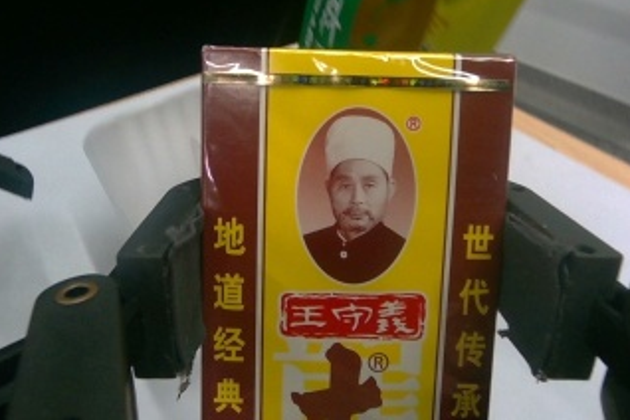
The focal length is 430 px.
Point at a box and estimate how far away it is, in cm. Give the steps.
Pixel: (355, 137)
Opposite edges: (205, 232), (502, 232)
Size in the image = 502 − 205 = 297 px
True size ≈ 5.5 cm
Depth = focal length × true size ÷ size in the image = 430 × 5.5 ÷ 297 = 8.0 cm
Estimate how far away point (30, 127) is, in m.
1.164
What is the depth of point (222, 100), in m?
0.077
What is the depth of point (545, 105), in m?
1.584
